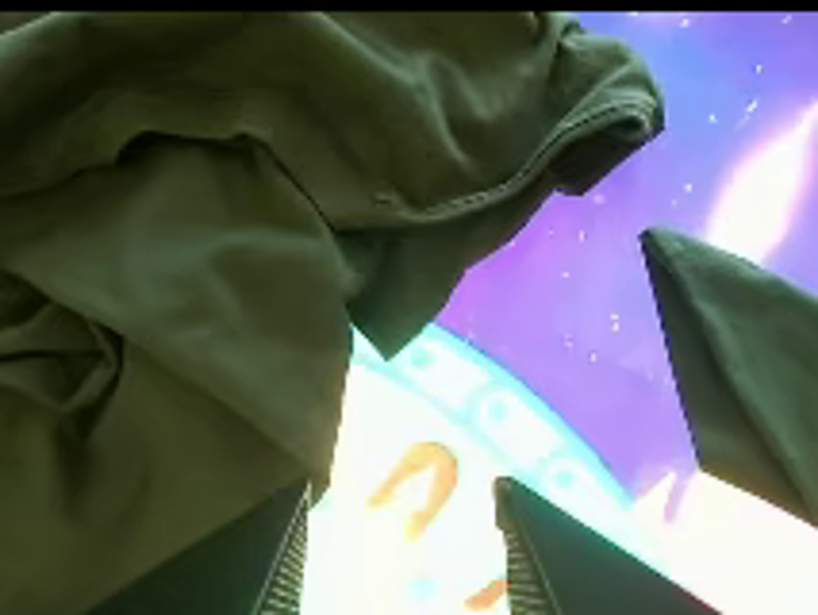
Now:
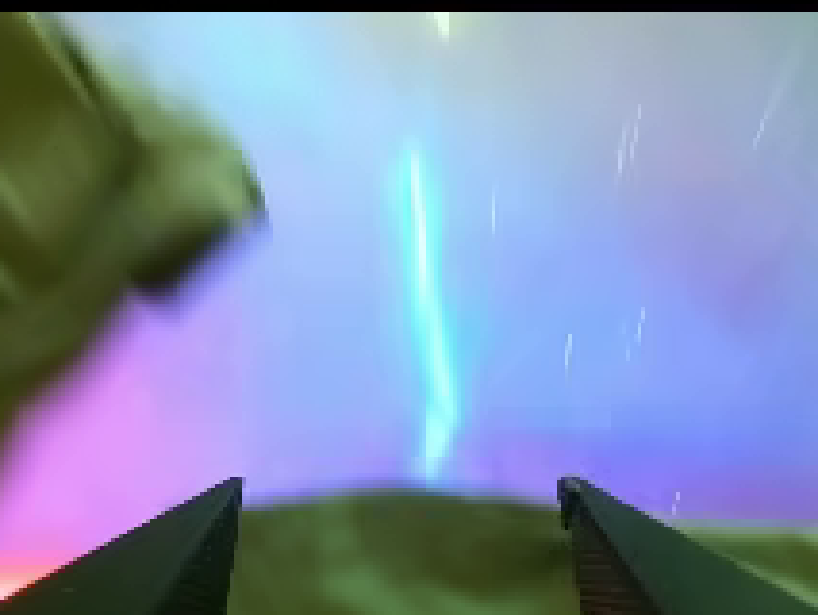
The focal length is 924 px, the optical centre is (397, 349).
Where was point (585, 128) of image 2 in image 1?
out of view
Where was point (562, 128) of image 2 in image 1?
out of view
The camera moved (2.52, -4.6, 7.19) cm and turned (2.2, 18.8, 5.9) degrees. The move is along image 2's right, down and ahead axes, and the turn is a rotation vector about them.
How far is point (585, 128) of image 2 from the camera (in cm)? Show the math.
Same point in image 1: out of view, so can't triangulate
Estimated depth ≈ 42.3 cm
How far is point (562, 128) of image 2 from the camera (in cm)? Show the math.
Same point in image 1: out of view, so can't triangulate
Estimated depth ≈ 42.2 cm
